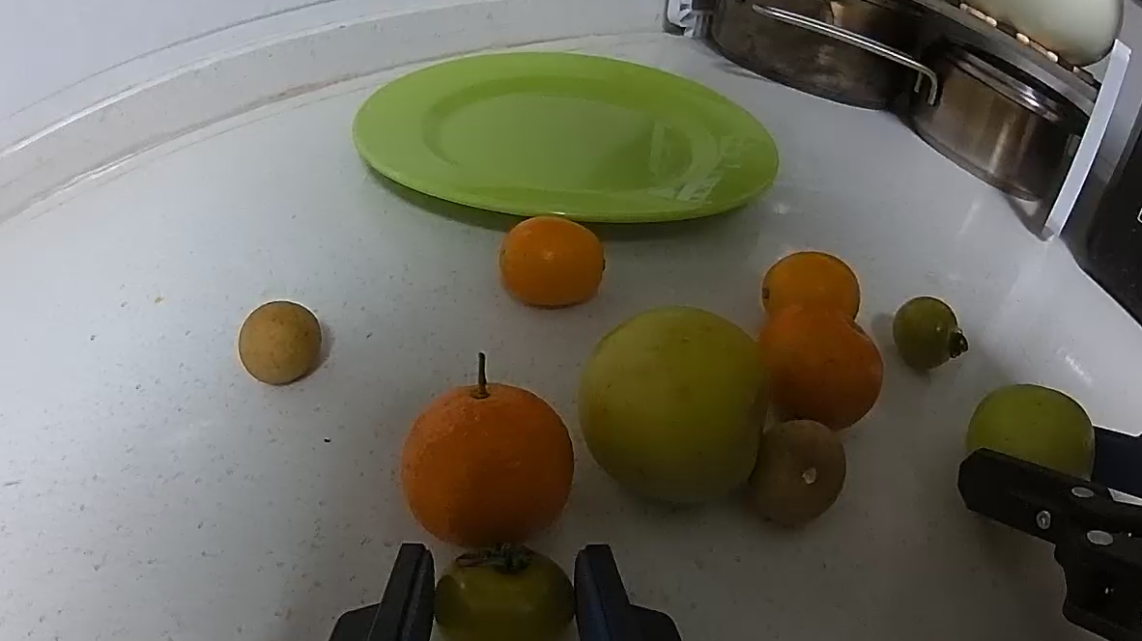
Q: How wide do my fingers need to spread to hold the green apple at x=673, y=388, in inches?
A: 1.8 in wide.
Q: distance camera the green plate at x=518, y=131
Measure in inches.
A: Estimated at 11.5 in.
